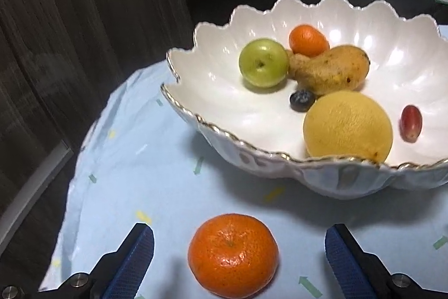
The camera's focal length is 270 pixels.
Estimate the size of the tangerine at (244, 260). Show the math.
Physical size ≈ 4.5 cm
Endpoints: (193, 235), (274, 276)
Size in pixels = √((274 - 193)² + (276 - 235)²) = 91 px
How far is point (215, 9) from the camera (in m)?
0.537
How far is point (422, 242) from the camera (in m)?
0.130
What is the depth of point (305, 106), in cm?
21.7
